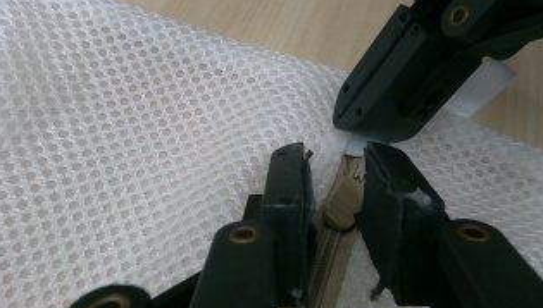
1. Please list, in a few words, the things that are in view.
Black grippers, white mesh fabric, brown zipper, wooden surface
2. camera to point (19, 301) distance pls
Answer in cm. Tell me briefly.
Point (19, 301) has a depth from the camera of 10.5 cm.
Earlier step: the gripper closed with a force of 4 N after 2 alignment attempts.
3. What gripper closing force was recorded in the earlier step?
The recorded gripper closing force was 4 N.
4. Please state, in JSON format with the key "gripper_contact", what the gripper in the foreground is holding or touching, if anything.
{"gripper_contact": "zipper slider"}
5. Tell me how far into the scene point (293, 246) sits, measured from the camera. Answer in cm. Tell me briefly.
Point (293, 246) appears at a camera distance of 6.9 cm.
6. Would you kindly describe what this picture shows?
A black robotic gripper is positioned around the slider of a brown zipper on white mesh fabric, while another black gripper is near the end of the zipper, above a wooden surface.
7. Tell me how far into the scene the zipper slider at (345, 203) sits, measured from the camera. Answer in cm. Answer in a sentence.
The image puts the zipper slider at (345, 203) at a depth of 10.7 cm.
